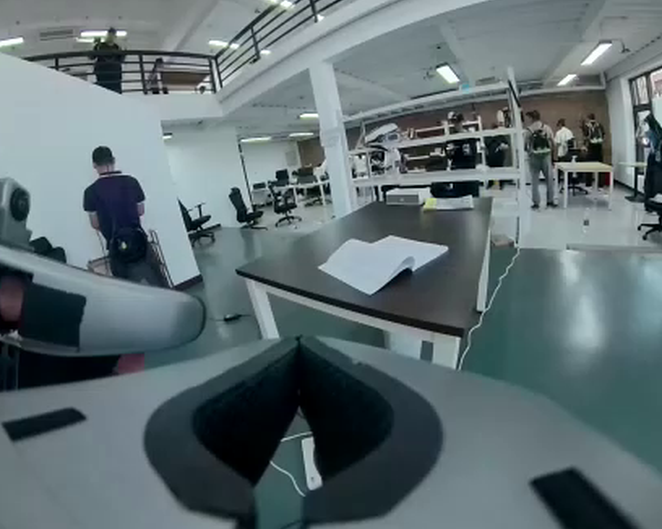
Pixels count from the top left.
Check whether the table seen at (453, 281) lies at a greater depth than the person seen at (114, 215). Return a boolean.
false

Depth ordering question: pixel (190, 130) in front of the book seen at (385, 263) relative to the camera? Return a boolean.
false

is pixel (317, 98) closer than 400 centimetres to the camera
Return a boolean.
true

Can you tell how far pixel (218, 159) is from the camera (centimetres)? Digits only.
496.4

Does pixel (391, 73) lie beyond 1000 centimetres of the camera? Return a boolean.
false

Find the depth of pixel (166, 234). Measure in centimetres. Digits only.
225.9

